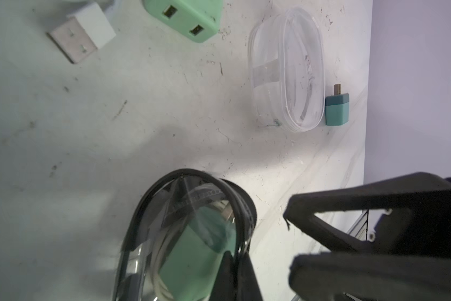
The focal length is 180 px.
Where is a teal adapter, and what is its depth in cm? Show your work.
Location: (336, 109)
Edges: (337, 84), (337, 125)
Apparent size = 125 - 84 = 41 px
Physical size ≈ 6.4 cm
Distance from the camera = focal length * physical size / apparent size = 180 * 6.4 / 41 = 28.1 cm
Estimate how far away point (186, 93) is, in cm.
12.7
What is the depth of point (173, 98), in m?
0.121
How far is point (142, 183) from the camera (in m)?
0.111
